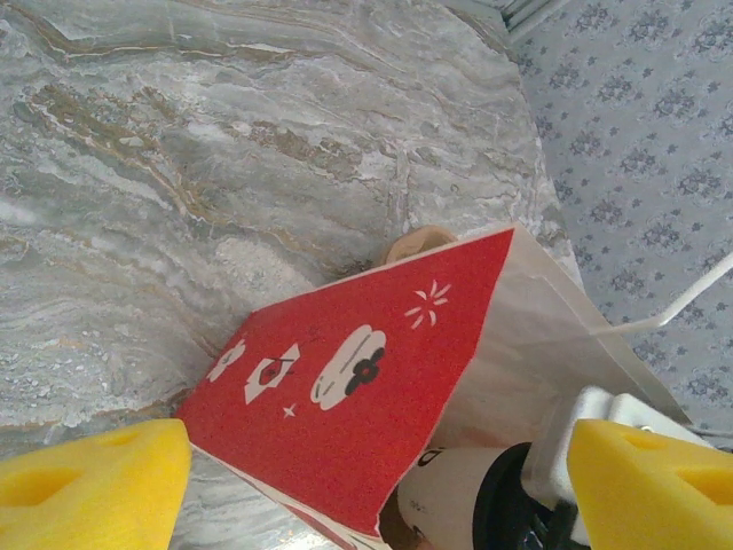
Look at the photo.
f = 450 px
1. Okay, pixel <197, 213> versus the cup at <458, 494>: which one's closer to the camera?
A. pixel <197, 213>
B. the cup at <458, 494>
B
2. what's the real distance the cup at <458, 494> to pixel <33, 284>
A. 0.297 meters
B. 0.577 meters
A
3. How far does pixel <644, 496> lie from the point of view of this shot?
A. 0.068 meters
B. 0.044 meters
A
